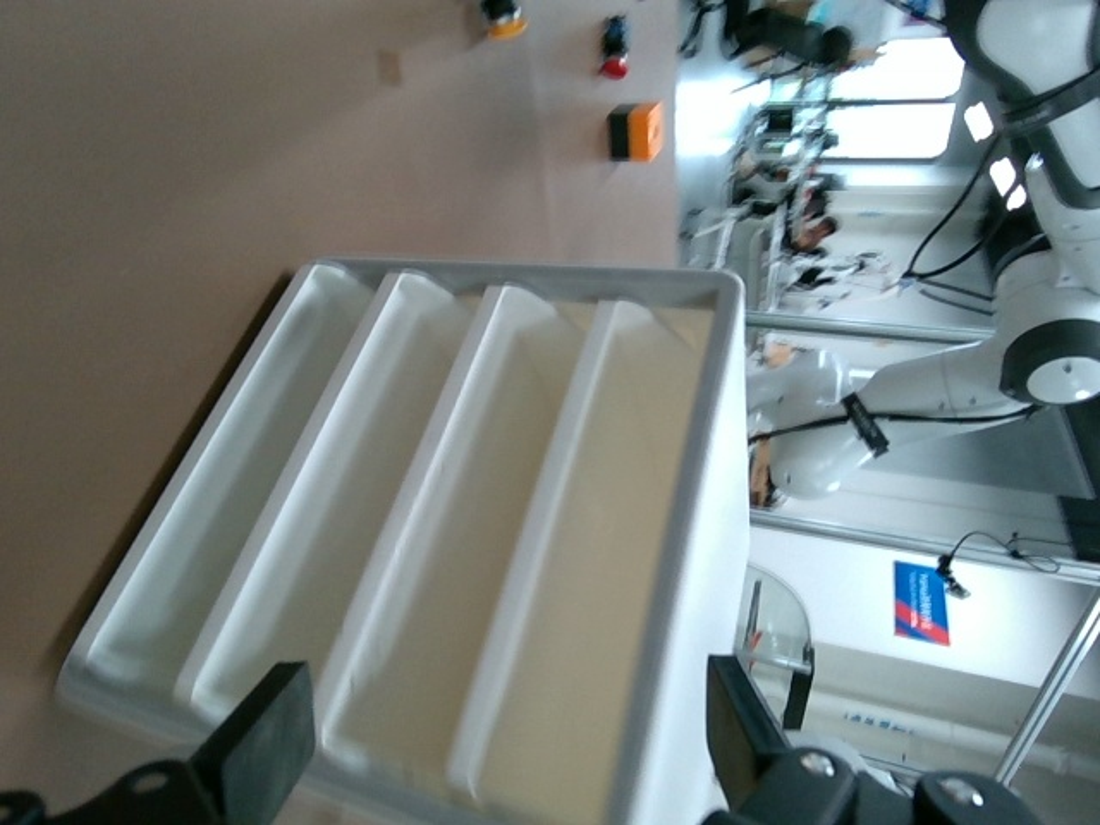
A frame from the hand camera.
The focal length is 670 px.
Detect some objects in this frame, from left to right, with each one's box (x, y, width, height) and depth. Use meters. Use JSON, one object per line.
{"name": "white plastic divided tray", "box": [58, 260, 690, 565], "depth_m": 0.341}
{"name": "small red and black object", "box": [600, 15, 29, 64], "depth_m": 0.907}
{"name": "small yellow and black object", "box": [608, 103, 55, 59], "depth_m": 0.974}

